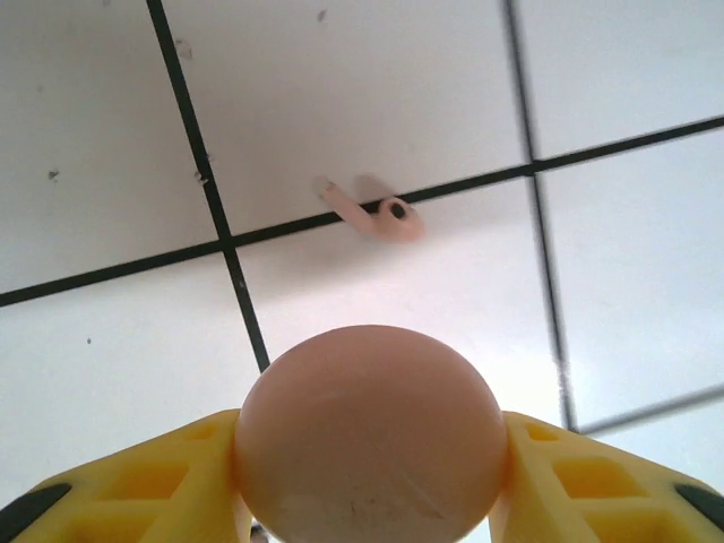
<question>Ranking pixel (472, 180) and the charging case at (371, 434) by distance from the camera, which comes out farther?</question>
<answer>Pixel (472, 180).</answer>
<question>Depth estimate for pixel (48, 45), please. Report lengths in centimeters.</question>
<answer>12.1 centimeters.</answer>
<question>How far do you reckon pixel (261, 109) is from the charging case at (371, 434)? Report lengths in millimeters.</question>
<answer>101 millimeters.</answer>
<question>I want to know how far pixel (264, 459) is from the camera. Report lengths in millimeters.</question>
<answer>71 millimeters.</answer>
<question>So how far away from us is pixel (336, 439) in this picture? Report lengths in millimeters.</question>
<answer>68 millimeters.</answer>
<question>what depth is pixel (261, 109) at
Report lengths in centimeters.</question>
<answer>13.1 centimeters.</answer>
